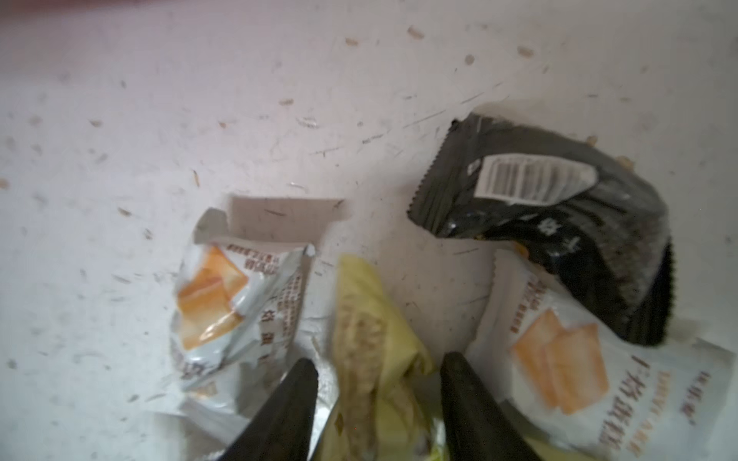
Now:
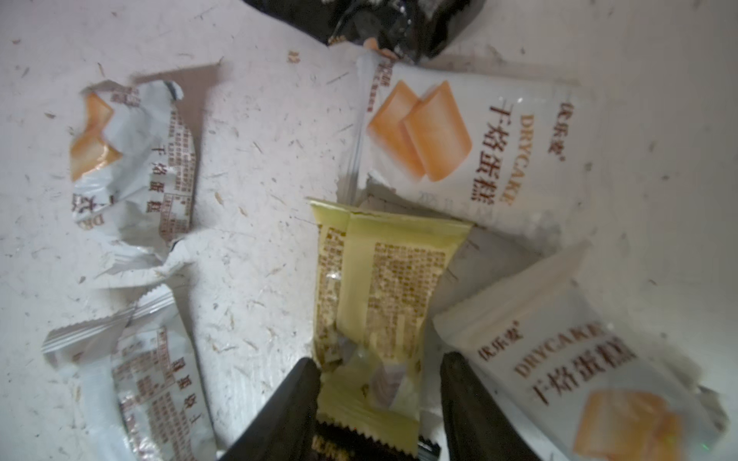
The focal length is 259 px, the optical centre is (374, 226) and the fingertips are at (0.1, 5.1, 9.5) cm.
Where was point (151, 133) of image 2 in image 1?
[273, 287]
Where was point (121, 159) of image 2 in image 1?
[242, 322]
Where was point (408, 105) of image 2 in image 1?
[552, 333]
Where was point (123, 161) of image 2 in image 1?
[243, 322]
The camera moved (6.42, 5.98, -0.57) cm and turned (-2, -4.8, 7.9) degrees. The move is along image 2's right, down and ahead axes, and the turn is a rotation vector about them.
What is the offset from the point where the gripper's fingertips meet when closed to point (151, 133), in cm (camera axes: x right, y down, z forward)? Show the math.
Match in image 1: (273, 287)
Lens distortion: small
Corrected for the turn = (273, 287) rotated by (2, 4.8, -7.9) degrees = (306, 287)
Disparity in x = 306 − 151 = 155 px
Pixels from centre = 306 − 374 = -68 px
Depth = (focal length × move right − pixels from centre × move ahead) ÷ disparity = (259 × 6.42 − (-68) × (-0.57)) ÷ 155 = (1662.78 − 38.76) ÷ 155 = 1624.02 ÷ 155 = 10.5 cm
Right of the camera ≈ -9.1 cm
Down from the camera ≈ -3.5 cm
Offset = (right, down, depth) − fingertips = (-9.1, -3.5, 10.5) − (0.1, 5.1, 9.5) = (-9.2, -8.6, 1.0) cm
Between the fingers? no
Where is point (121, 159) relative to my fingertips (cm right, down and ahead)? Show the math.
Match in image 1: (242, 322)
Lens distortion: small
Corrected for the turn = (242, 322) rotated by (2, 4.8, -7.9) degrees = (283, 324)
Disparity in y = 324 − 159 = 165 px
Pixels from centre = 324 − 226 = 98 px
Depth = (focal length × move down − pixels from centre × move ahead) ÷ disparity = (259 × 5.98 − 98 × (-0.57)) ÷ 165 = (1548.82 − (-55.86)) ÷ 165 = 1604.68 ÷ 165 = 9.7 cm
Right of the camera = (x − centre x) × depth ÷ focal length = (121 − 374) × 9.7 ÷ 259 = -9.5 cm
Down from the camera = (y − centre y) × depth ÷ focal length = (159 − 226) × 9.7 ÷ 259 = -2.5 cm
Offset = (right, down, depth) − fingertips = (-9.5, -2.5, 9.7) − (0.1, 5.1, 9.5) = (-9.6, -7.6, 0.2) cm
Between the fingers? no
